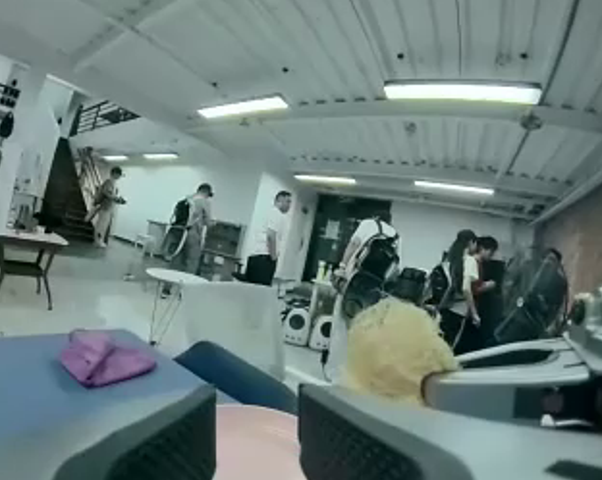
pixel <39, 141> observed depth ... 308.9 centimetres
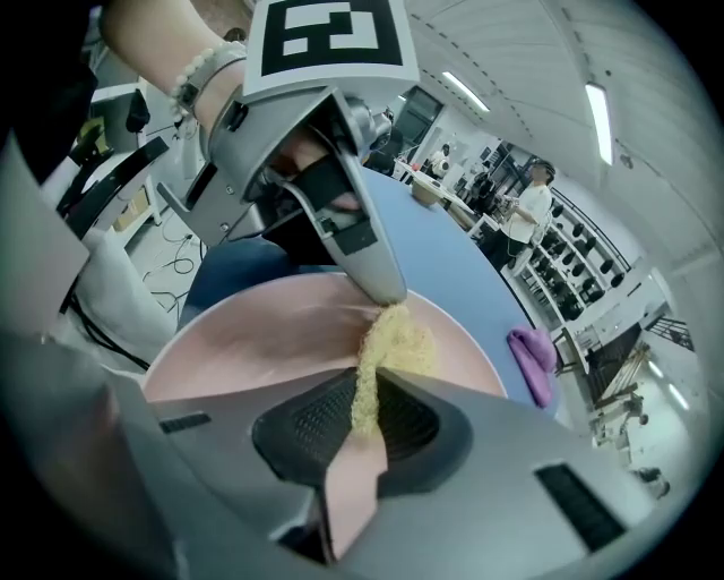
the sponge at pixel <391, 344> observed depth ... 12.1 centimetres
